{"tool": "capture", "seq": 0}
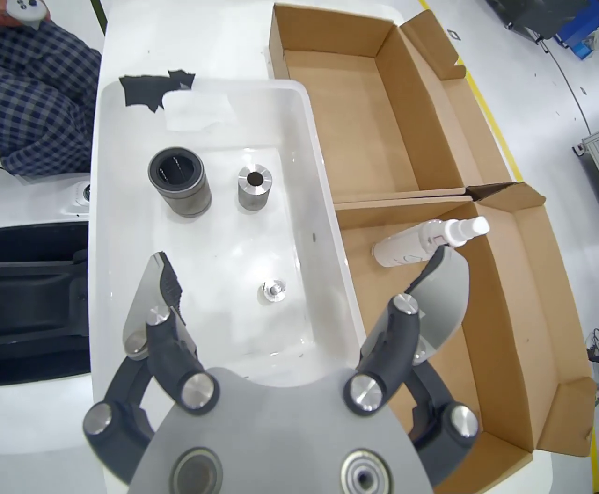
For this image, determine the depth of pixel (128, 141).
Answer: 23.8 cm
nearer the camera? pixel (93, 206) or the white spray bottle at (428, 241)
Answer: pixel (93, 206)
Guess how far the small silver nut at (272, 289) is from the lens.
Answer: 22.6 cm
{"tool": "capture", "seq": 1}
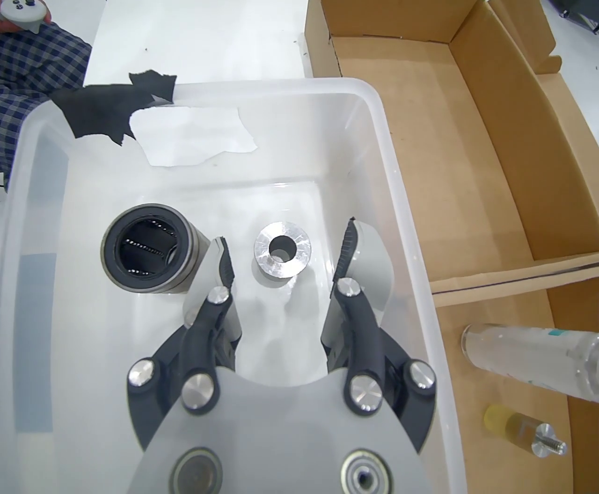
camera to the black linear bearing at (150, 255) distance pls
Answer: 15.1 cm
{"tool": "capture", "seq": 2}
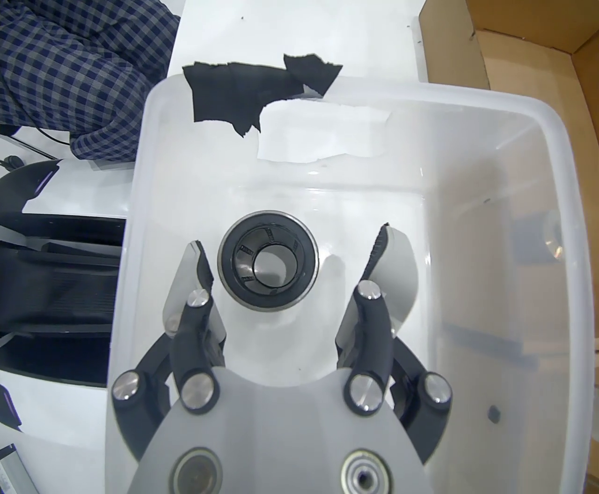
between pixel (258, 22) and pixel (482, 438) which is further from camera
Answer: pixel (258, 22)
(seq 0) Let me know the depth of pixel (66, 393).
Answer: 38.1 cm
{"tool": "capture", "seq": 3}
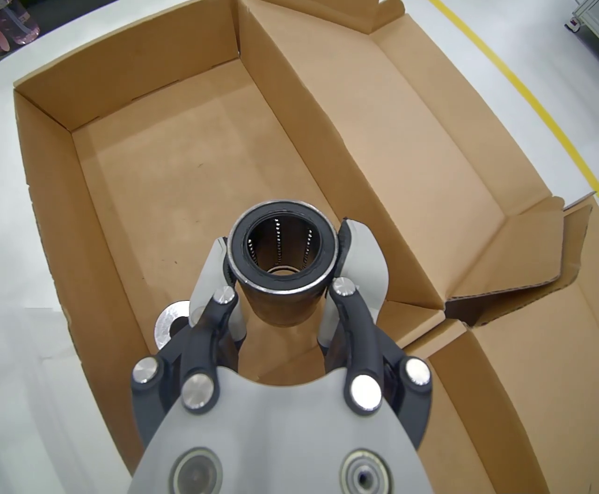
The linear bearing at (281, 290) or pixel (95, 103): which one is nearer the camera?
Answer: the linear bearing at (281, 290)
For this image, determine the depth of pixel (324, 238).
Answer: 10.8 cm
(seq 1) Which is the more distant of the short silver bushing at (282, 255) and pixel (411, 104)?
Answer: pixel (411, 104)
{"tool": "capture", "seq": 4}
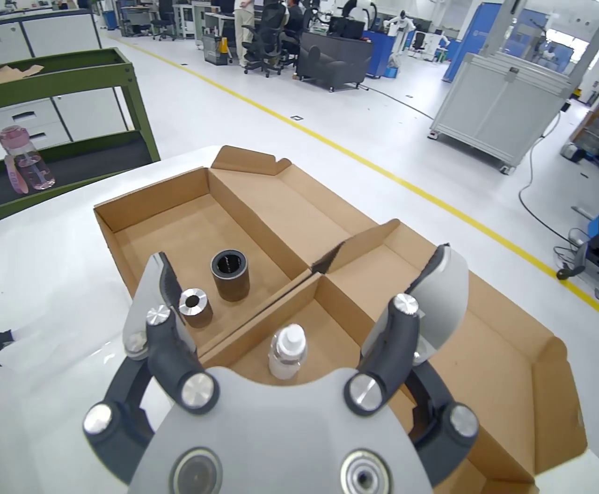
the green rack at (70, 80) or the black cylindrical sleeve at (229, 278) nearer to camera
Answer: the black cylindrical sleeve
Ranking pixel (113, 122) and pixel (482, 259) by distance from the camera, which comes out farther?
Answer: pixel (113, 122)
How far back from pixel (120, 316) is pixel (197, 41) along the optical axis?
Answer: 379.3 cm
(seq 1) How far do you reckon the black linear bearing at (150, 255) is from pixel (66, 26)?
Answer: 158.4 cm
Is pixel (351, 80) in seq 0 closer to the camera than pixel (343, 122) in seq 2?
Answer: nope
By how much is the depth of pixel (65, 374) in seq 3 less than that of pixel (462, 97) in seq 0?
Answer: 28.2 cm
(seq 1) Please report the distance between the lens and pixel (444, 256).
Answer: 20.8 cm
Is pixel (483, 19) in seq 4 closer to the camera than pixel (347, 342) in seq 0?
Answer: nope
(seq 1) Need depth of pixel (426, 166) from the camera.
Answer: 23.1 cm
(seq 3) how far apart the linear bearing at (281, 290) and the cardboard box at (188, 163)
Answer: 18.6 cm
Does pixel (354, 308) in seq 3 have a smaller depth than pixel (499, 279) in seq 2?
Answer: yep
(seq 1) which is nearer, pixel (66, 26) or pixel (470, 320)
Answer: pixel (470, 320)
